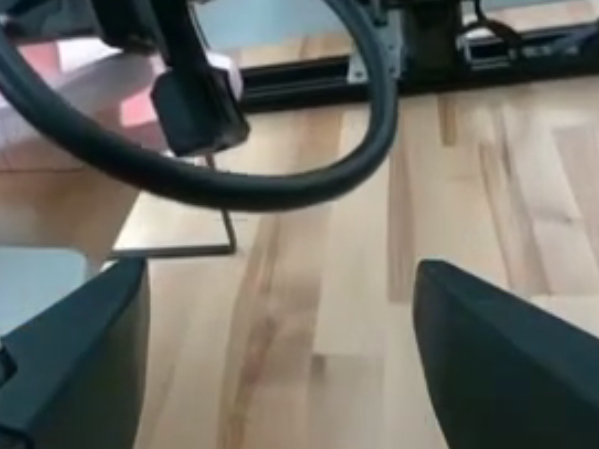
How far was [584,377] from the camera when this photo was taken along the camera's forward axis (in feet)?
0.24

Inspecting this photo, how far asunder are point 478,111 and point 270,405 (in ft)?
1.14

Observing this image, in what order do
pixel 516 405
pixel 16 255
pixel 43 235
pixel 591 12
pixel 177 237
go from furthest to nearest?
pixel 591 12, pixel 177 237, pixel 43 235, pixel 16 255, pixel 516 405

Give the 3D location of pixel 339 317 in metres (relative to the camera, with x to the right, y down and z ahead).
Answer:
(0.024, 0.059, 0.478)

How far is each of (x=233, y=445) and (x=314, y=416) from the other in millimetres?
49

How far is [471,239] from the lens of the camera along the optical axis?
516mm

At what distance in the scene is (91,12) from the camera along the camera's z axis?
0.906 ft

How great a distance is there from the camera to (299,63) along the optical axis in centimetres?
75.5

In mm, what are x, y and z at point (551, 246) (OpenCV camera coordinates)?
(164, 13, 496)

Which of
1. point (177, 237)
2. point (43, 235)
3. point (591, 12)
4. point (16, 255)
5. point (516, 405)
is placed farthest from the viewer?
point (591, 12)

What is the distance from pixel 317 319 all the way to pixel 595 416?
16.28 inches

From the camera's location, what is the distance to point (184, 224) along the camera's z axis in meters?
0.59

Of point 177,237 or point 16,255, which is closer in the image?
point 16,255

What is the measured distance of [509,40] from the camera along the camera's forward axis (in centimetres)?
66.8

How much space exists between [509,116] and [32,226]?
0.43 m

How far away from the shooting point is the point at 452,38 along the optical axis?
2.184 feet

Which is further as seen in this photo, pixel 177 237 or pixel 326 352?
pixel 177 237

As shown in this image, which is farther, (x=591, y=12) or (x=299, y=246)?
(x=591, y=12)

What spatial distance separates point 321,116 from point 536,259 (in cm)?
27.4

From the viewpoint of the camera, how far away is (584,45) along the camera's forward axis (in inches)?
25.53

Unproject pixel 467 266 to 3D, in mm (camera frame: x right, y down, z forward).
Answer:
(110, 27, 496)

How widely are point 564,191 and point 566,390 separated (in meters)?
0.50

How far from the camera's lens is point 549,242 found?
0.50 m
